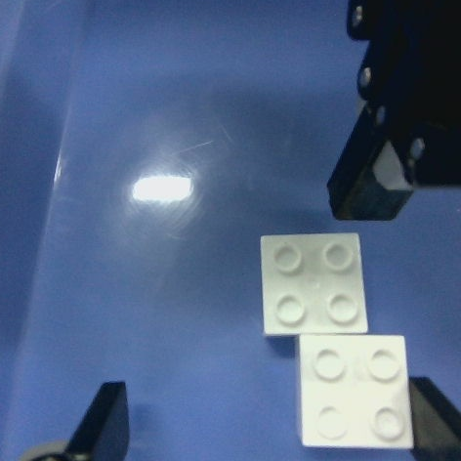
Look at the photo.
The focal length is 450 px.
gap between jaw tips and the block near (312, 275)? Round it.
Around 5 centimeters, I'd say.
